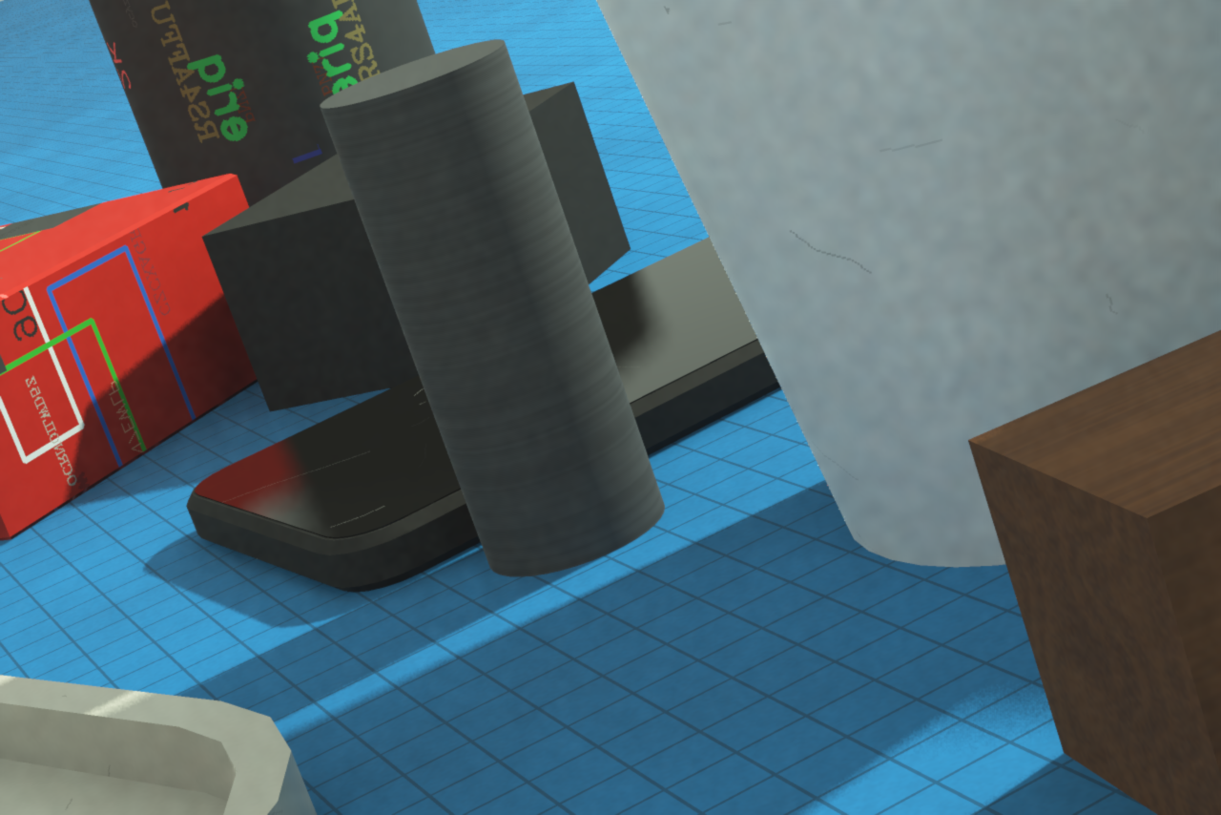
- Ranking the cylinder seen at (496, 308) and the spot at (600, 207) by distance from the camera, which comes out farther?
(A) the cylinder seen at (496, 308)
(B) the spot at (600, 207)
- B
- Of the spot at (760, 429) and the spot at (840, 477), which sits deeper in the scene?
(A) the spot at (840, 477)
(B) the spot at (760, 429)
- B
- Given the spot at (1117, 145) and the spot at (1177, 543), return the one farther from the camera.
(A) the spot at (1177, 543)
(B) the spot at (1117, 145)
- B
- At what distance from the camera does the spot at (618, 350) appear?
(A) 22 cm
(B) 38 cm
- B
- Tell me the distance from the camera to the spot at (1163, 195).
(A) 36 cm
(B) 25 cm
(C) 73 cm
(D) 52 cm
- B
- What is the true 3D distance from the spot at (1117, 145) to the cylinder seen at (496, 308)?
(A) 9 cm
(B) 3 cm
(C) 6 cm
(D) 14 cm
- A
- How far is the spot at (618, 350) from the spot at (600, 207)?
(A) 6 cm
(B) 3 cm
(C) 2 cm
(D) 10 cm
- D
